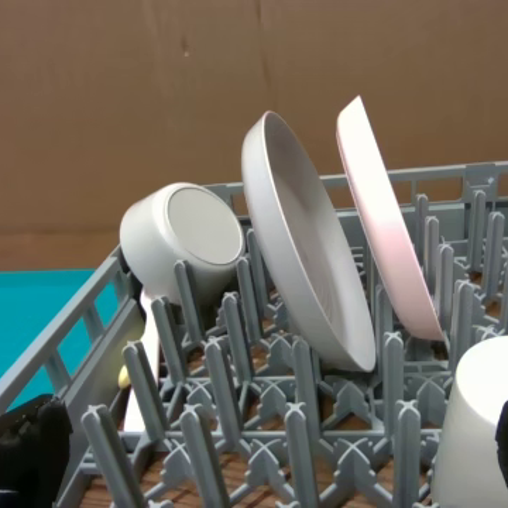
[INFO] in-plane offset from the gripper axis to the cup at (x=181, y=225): Left by 8.7cm / down by 6.9cm.
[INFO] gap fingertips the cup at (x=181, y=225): 31.1cm.
